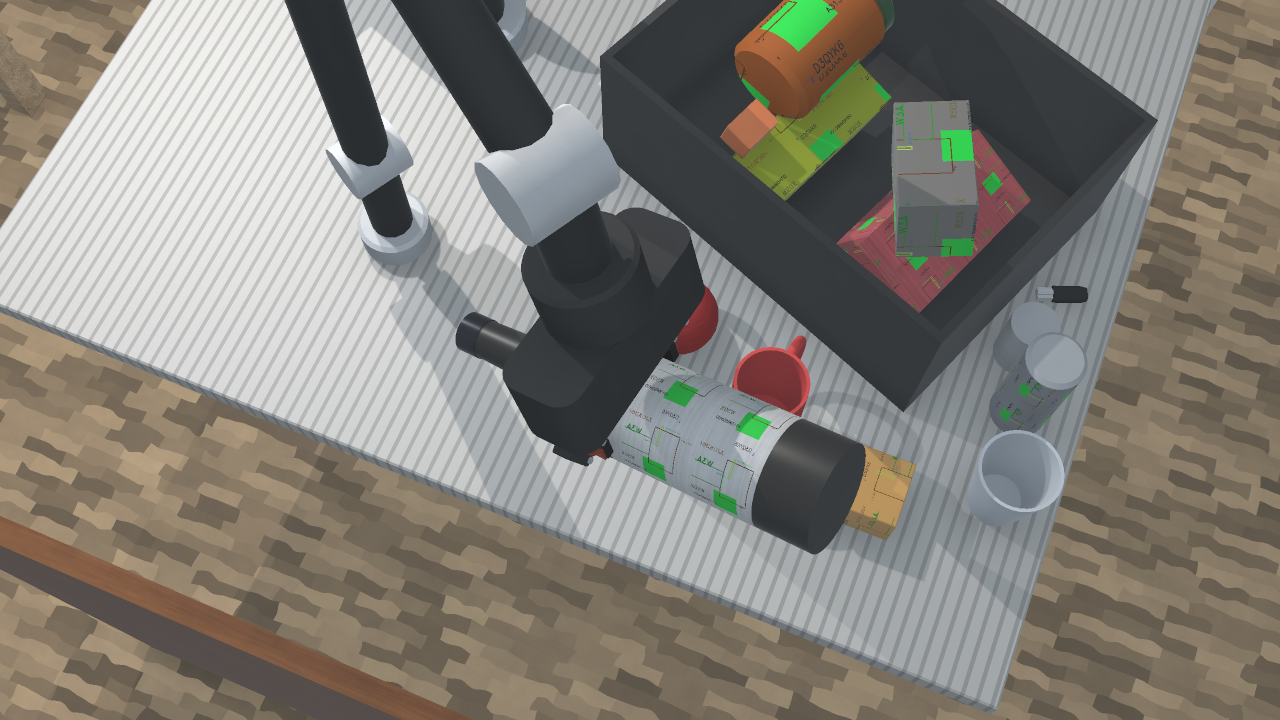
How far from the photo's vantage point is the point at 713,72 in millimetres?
1393

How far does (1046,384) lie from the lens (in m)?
1.127

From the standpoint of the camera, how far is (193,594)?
2.091m

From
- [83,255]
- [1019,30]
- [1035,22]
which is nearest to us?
[1019,30]

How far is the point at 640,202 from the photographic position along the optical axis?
1.339 metres

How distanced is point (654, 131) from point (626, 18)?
0.249 metres

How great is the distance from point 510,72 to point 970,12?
711mm

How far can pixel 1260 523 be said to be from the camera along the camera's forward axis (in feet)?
7.021

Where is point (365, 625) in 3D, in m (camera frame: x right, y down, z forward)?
(-0.428, 0.414, 2.074)

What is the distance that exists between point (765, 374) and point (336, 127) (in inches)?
17.06

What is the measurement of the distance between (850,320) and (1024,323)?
0.534 ft

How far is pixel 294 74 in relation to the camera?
1.394m

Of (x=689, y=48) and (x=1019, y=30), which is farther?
(x=689, y=48)

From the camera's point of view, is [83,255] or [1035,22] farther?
[1035,22]

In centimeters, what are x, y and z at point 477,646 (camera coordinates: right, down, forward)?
(-25.2, 44.4, 206.2)

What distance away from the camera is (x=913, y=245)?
1173 mm

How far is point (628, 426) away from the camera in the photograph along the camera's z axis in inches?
33.93

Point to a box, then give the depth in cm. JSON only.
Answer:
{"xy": [880, 494], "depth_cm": 117.6}
